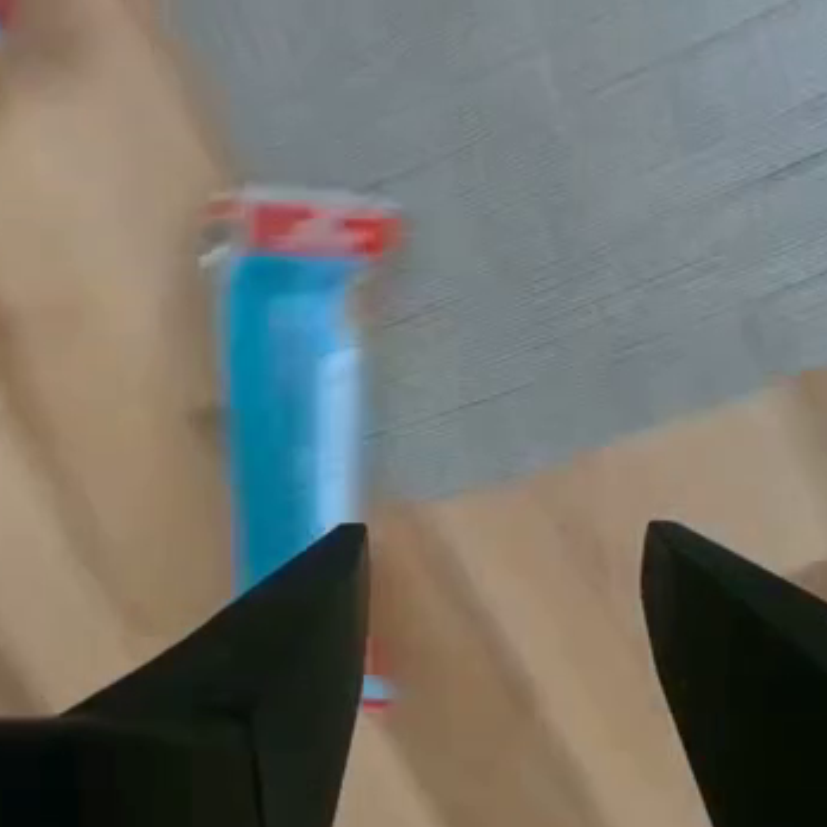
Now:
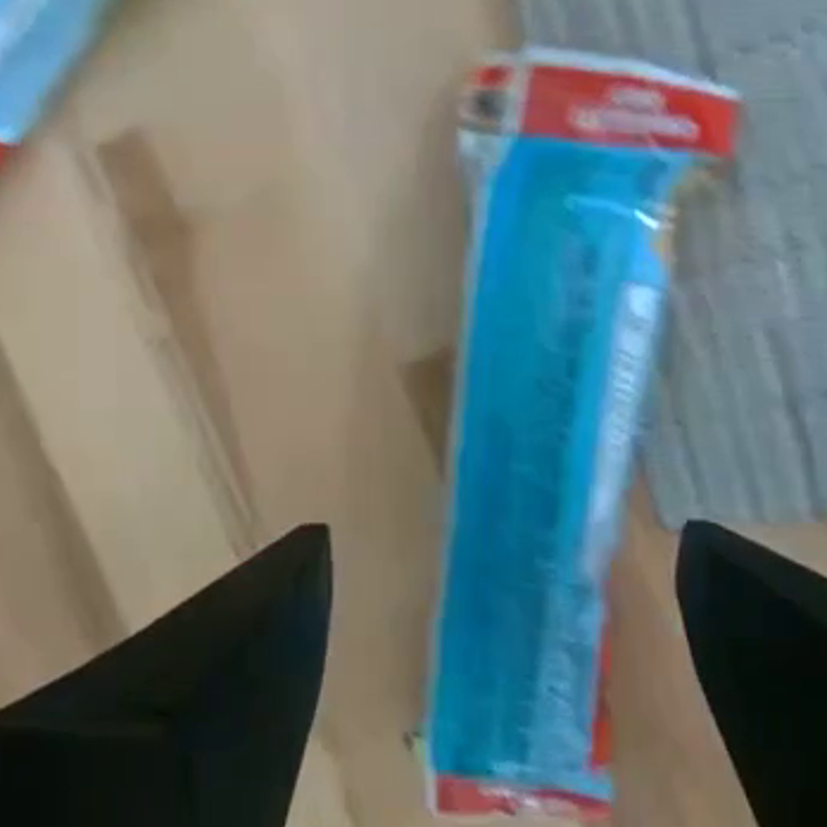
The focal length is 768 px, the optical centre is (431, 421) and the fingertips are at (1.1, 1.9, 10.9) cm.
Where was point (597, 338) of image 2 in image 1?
[315, 389]
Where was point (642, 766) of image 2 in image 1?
[411, 677]
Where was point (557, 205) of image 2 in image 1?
[279, 296]
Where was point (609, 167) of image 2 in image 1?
[310, 268]
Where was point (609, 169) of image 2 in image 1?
[310, 270]
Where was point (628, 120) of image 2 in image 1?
[320, 235]
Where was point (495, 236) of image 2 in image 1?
[239, 320]
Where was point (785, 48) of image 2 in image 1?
[422, 175]
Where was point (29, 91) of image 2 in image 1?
out of view
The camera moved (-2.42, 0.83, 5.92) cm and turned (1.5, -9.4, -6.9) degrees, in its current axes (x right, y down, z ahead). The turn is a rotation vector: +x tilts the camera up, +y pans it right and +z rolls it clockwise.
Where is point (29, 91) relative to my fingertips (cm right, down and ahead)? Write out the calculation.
Same point in image 1: out of view, so can't triangulate
Estimated depth ≈ 14.5 cm
Right of the camera = (x - centre x) · depth / focal length = (29 - 431) · 14.5 / 768 = -7.6 cm
Down from the camera = (y - centre y) · depth / focal length = (91 - 421) · 14.5 / 768 = -6.2 cm
Offset = (right, down, depth) - fingertips = (-7.6, -6.2, 14.5) - (1.1, 1.9, 10.9) = (-8.7, -8.1, 3.6) cm
Between the fingers? no
